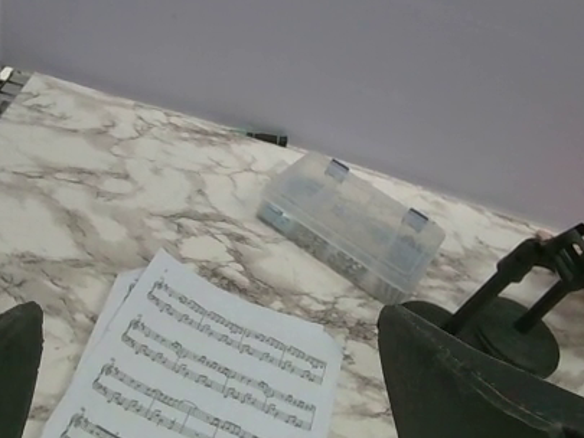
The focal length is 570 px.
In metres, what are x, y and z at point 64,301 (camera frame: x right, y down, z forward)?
(-0.202, 0.073, 0.481)

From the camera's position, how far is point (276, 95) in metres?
0.786

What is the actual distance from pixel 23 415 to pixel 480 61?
0.750 m

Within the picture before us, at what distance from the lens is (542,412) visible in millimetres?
81

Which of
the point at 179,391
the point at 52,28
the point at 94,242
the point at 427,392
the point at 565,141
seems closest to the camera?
the point at 427,392

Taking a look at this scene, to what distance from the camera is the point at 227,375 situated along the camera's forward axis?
0.487m

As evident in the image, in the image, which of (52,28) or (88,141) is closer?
(88,141)

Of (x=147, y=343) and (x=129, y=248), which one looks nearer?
(x=147, y=343)

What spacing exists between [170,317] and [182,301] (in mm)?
24

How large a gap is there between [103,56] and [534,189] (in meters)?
0.656

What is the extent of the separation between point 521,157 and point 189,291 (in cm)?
55.7

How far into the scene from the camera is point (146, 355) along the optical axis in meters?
0.468

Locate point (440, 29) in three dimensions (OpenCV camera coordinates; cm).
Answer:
(18.3, -23.6, 73.7)

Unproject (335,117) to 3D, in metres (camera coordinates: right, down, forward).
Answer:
(0.058, -0.141, 0.809)

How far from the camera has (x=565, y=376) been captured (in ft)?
2.170

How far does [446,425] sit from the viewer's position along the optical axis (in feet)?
0.347

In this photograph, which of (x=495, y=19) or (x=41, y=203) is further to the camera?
(x=495, y=19)

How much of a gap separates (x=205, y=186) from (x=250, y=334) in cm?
22.0

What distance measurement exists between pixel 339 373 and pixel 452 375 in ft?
1.480

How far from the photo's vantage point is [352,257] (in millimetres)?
623

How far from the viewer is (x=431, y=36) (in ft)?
2.435

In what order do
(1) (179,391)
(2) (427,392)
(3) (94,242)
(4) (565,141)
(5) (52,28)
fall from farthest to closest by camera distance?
(4) (565,141) → (5) (52,28) → (3) (94,242) → (1) (179,391) → (2) (427,392)

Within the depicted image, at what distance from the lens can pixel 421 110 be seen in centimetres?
80.5
